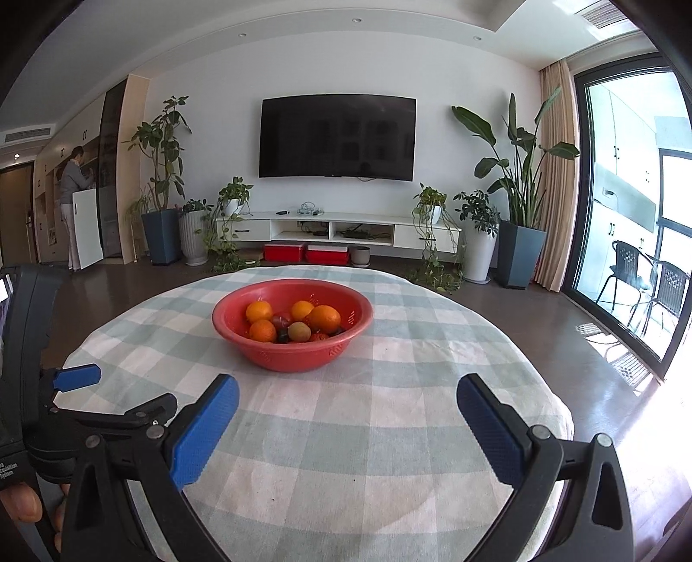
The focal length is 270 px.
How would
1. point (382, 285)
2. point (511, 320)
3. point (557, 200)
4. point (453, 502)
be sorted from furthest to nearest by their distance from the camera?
point (557, 200), point (511, 320), point (382, 285), point (453, 502)

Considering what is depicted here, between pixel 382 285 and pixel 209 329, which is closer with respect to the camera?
pixel 209 329

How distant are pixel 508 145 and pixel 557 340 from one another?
1.79m

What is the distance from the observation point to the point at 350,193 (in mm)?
2183

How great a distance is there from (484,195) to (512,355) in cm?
197.1

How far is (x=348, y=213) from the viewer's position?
7.279ft

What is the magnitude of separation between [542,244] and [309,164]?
2.10 m

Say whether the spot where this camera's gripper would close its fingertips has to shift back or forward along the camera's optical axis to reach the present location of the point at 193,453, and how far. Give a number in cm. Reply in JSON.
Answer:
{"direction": "back", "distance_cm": 6.6}

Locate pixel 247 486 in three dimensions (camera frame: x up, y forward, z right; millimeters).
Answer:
(-143, 157, -76)

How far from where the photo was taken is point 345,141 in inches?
76.49

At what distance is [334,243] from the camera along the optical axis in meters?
2.21

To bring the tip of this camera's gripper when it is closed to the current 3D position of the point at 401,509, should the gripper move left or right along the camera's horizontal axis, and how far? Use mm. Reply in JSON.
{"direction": "right", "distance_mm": 39}

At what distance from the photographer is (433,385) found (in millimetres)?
276

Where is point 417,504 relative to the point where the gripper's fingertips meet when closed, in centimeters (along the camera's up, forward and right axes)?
(-11.4, 2.0, 5.1)

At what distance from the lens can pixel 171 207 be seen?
2.16 metres

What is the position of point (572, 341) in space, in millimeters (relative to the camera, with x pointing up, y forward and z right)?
(-261, 1219, 1443)

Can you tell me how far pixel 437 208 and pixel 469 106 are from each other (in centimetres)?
112.2

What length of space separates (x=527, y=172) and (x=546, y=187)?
1.453 feet

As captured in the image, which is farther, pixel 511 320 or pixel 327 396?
pixel 511 320

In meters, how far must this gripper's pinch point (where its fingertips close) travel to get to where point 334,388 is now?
0.15

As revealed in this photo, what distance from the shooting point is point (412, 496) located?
15.5 cm

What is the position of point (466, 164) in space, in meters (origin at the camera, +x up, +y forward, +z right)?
(1.203, 1.937, 1.058)

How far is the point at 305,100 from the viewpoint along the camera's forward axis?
179.1 cm

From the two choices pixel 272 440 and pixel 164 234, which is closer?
pixel 272 440

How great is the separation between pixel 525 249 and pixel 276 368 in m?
2.21

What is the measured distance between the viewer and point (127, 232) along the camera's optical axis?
86.07 inches

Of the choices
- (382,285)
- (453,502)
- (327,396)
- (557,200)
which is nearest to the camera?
(453,502)
